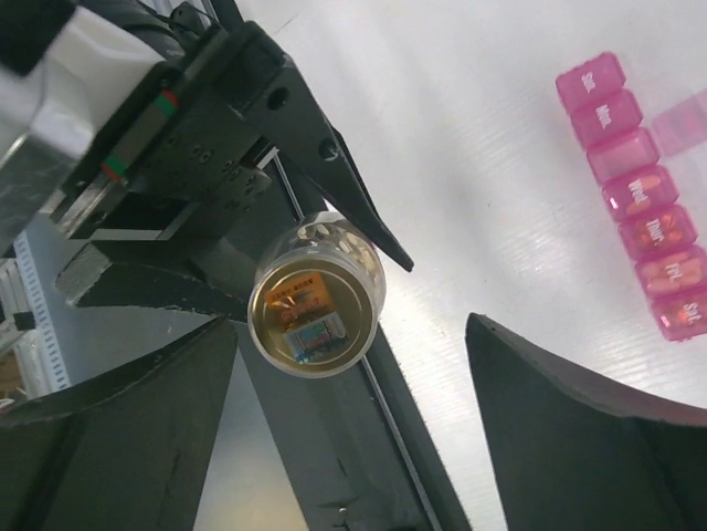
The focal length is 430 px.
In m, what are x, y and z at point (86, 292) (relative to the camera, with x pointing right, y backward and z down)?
(-0.080, -0.128, 0.006)

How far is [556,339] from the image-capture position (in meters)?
0.331

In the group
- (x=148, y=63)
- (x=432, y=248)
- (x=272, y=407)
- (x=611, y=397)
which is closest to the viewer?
(x=611, y=397)

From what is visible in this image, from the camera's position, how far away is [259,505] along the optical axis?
0.469m

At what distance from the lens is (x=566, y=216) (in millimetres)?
325

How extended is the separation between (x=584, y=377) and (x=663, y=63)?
0.312m

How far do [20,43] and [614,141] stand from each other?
0.327 meters

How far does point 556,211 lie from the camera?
1.077 feet

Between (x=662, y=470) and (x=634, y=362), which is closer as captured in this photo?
(x=662, y=470)

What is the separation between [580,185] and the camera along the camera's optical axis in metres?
0.320

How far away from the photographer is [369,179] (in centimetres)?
40.0

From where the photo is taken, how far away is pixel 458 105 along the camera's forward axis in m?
0.360

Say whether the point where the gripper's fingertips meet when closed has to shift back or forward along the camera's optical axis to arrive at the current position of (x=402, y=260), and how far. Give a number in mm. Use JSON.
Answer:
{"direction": "forward", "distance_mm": 52}

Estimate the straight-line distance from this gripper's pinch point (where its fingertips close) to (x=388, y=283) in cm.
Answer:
24.6

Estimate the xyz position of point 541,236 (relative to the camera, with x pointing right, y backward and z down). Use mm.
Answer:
(145, -334, -27)

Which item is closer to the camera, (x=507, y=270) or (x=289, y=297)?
(x=289, y=297)

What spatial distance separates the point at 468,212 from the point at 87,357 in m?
0.559

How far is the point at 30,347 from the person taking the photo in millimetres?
671

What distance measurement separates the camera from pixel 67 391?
79mm

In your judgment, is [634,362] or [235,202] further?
[634,362]

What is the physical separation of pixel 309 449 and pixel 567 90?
1.274ft

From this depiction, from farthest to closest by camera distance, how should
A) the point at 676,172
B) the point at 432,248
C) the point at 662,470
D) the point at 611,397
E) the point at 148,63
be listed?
the point at 432,248 > the point at 676,172 > the point at 148,63 > the point at 611,397 > the point at 662,470

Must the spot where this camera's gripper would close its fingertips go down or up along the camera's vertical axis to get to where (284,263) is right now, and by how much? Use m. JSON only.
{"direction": "up", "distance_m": 0.020}

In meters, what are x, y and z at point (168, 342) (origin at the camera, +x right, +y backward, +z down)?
(-0.228, -0.526, 0.087)

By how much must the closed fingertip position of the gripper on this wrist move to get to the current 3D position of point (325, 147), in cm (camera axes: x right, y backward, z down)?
(-0.9, -0.4, -6.1)

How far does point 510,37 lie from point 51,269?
67.9 cm

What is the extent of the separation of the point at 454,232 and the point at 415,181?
5.7 centimetres
